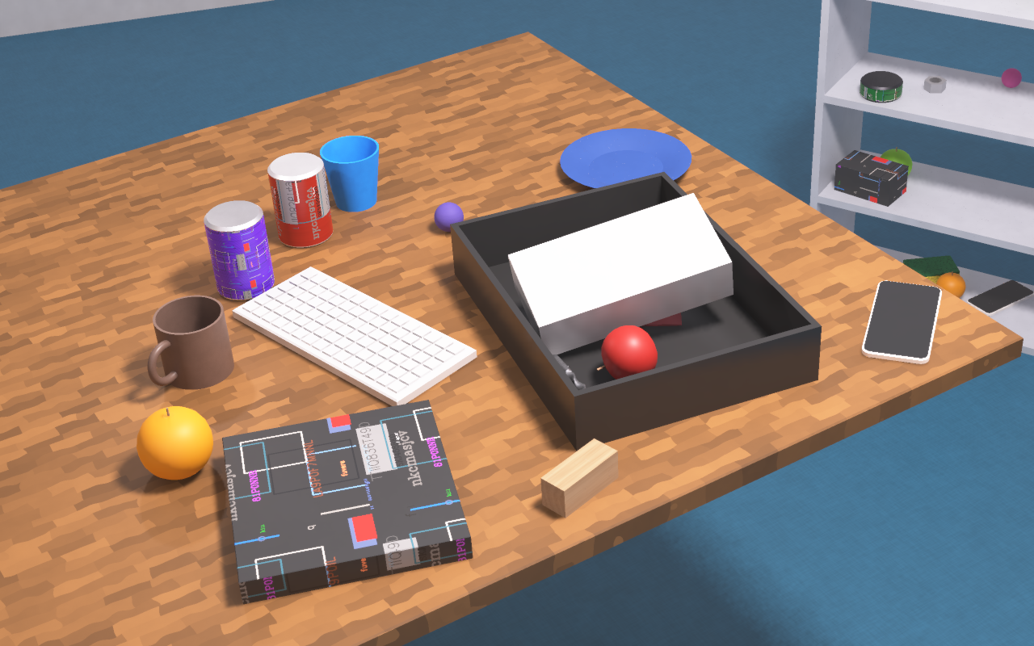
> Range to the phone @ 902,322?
approx. 1.82 m
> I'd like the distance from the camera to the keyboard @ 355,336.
approx. 1.85 m
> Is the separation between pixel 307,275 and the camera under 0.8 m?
no
